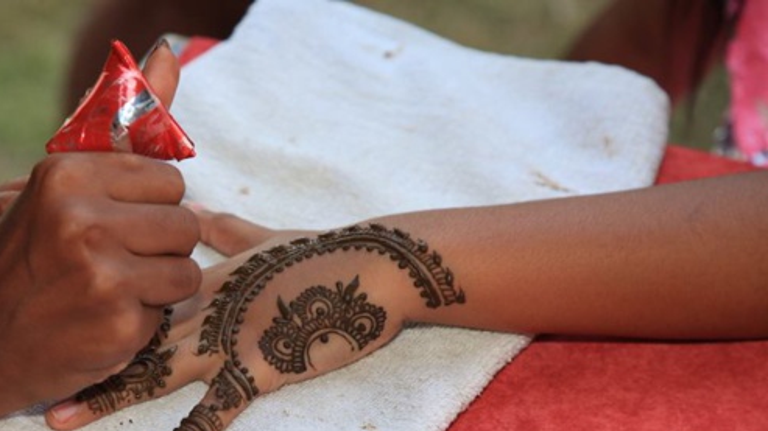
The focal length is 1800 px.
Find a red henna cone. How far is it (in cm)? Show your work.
Pixel: (122, 115)
Endpoints: (78, 106), (193, 145)
Apparent size = √((193 - 78)² + (145 - 106)²) = 121 px
True size ≈ 4.8 cm
Distance = focal length × true size / apparent size = 1800 × 4.8 / 121 = 71.4 cm
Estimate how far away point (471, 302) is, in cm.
81.2
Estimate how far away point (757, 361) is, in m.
0.82
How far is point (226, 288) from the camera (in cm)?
81.5
